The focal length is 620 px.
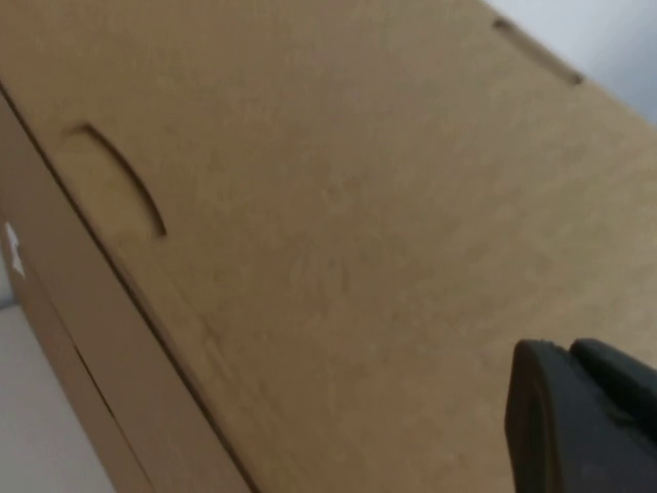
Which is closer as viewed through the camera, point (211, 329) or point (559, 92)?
point (211, 329)

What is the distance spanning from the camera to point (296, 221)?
232 millimetres

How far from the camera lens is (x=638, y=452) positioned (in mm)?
79

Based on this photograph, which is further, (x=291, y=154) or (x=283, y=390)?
(x=291, y=154)

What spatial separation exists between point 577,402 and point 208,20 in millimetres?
276

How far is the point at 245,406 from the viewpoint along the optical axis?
18.0 centimetres

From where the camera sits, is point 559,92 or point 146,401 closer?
point 146,401

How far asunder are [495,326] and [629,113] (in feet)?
0.600

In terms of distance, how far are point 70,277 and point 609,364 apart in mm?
222

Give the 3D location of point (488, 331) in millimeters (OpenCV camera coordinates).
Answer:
(58, 27, 216)

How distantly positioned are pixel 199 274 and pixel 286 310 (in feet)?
0.104

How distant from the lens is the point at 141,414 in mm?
250

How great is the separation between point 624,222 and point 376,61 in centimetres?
14.0

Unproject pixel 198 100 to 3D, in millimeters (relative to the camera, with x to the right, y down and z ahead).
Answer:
(-53, -66, 268)

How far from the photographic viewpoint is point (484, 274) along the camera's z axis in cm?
23.4

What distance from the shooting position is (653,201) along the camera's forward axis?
28.5cm

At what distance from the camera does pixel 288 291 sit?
210mm

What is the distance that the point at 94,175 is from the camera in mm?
227

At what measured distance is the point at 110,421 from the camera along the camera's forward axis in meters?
0.311

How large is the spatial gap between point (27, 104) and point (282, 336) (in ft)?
0.466

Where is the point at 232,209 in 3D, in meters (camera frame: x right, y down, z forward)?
(-0.033, -0.017, 0.230)
